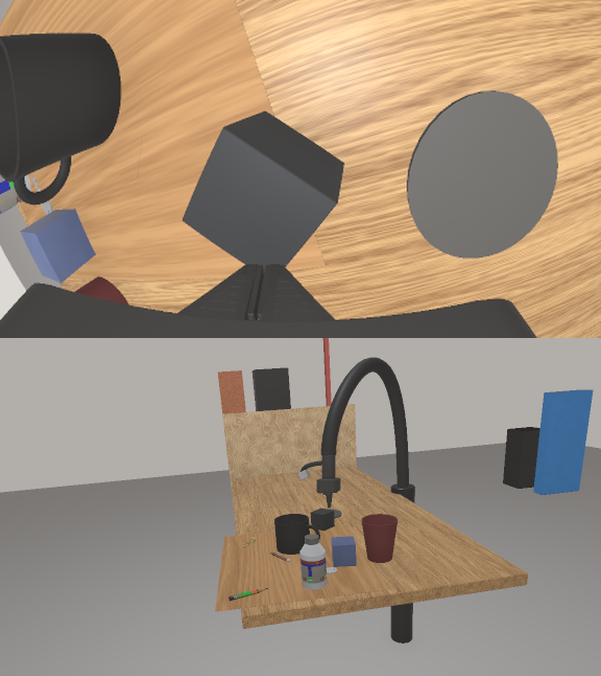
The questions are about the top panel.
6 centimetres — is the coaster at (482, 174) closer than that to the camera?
no
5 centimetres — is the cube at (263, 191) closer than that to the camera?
no
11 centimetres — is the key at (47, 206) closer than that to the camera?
no
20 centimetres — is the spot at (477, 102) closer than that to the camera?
yes
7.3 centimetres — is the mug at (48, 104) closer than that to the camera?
no
